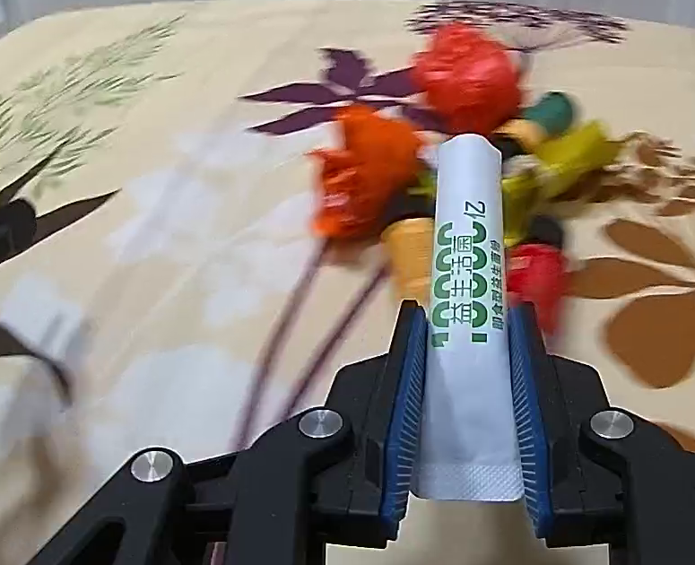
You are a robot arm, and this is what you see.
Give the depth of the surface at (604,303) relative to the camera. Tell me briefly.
Around 19.3cm.
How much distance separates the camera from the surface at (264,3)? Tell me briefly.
Close to 46.8cm.
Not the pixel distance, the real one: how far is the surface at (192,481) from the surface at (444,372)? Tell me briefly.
approx 5.7cm
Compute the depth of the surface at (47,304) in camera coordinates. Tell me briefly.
Roughly 22.7cm.
